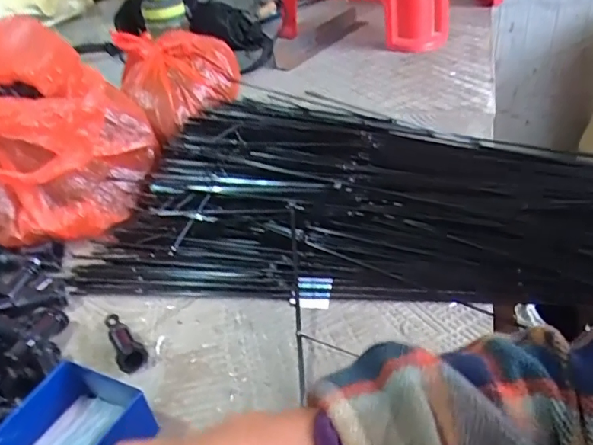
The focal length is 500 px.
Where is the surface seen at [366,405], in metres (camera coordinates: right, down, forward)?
(0.037, 0.096, 0.262)

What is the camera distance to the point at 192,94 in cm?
70.5

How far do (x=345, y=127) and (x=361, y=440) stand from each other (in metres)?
0.41

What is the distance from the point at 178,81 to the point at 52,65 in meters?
0.16

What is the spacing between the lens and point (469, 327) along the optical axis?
406 mm

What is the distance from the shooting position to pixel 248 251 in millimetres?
502

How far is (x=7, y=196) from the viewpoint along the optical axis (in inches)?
21.46

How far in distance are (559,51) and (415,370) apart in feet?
4.36

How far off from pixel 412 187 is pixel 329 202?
84 mm

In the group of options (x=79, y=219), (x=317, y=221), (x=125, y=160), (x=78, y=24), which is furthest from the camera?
(x=78, y=24)

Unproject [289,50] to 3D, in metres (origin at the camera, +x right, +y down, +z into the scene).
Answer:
(-0.015, -0.382, 1.107)

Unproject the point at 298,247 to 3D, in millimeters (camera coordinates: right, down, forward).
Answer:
(2, 24, 485)

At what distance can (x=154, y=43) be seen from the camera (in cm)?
74.3

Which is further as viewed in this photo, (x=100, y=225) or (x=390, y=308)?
(x=100, y=225)

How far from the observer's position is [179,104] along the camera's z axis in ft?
2.28

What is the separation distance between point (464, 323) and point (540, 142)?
1.59 m

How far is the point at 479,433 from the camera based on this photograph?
251 mm

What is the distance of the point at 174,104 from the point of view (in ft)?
2.28

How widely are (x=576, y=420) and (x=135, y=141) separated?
536 mm

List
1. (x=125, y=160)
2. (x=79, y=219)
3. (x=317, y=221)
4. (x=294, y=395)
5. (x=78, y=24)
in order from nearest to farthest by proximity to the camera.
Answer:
(x=294, y=395)
(x=317, y=221)
(x=79, y=219)
(x=125, y=160)
(x=78, y=24)

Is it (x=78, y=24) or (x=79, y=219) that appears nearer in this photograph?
(x=79, y=219)

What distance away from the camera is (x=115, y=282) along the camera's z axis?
509mm

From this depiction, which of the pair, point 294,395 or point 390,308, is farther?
point 390,308
